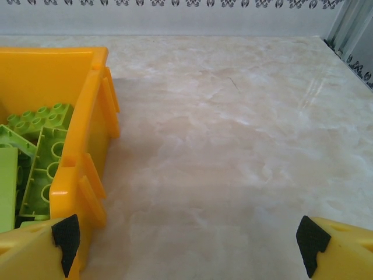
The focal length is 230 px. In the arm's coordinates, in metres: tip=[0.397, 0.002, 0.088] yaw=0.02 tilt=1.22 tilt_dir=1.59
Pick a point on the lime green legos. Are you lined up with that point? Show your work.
Lime green legos: pixel (41, 157)
Where the gripper would land, going straight down: (186, 278)
Offset right in the picture: about -0.110 m
Offset up in the picture: about 0.070 m
Picture right, in the arm's axes = (cos(yaw), sin(yaw)) = (cos(0.02), sin(0.02)) = (1.000, 0.020)
Picture up, in the arm's axes = (-sin(yaw), cos(yaw)) = (-0.020, 1.000)
Move = offset right * picture right + offset up * picture up = -0.110 * (1.000, 0.020) + 0.070 * (-0.020, 1.000) = (-0.111, 0.068) m
Target = tip + move = (0.397, 0.002) + (-0.111, 0.068) = (0.286, 0.070) m
Distance to move = sqrt((-0.111)^2 + 0.068^2) = 0.130 m
Lined up (within 0.02 m)? 0.130 >= 0.02, so no
